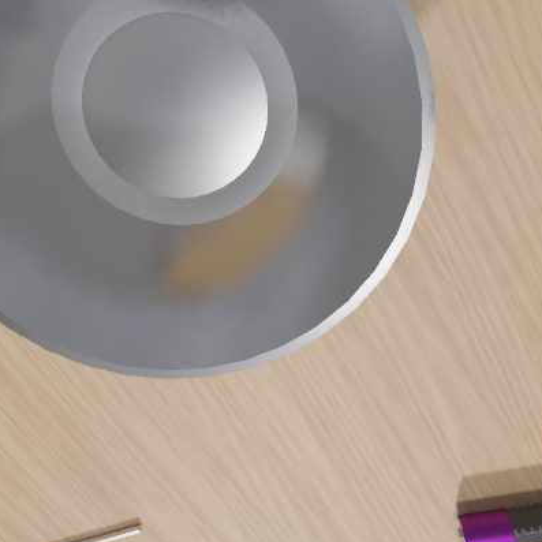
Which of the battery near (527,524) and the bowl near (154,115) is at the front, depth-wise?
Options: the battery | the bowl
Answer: the bowl
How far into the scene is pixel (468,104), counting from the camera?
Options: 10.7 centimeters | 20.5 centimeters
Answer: 20.5 centimeters
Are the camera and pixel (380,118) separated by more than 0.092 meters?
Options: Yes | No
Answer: Yes
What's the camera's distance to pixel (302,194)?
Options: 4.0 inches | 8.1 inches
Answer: 8.1 inches
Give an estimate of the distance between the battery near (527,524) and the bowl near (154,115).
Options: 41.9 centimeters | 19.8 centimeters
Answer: 19.8 centimeters
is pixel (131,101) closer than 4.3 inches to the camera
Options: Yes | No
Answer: No
